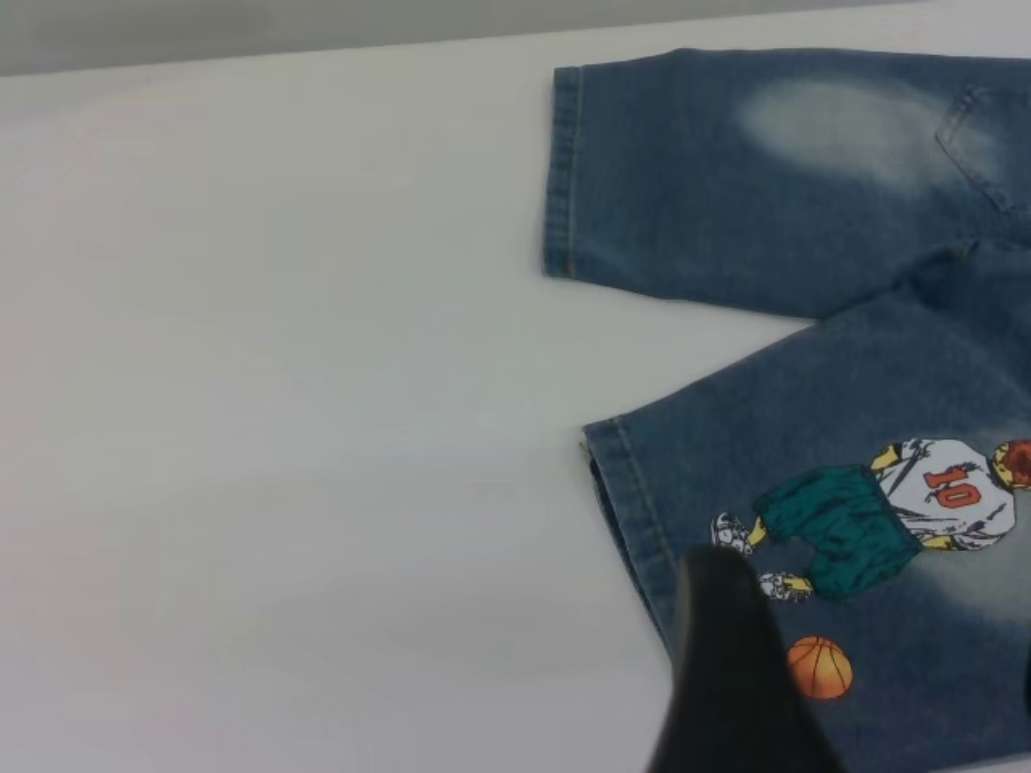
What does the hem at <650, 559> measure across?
2.2 centimetres
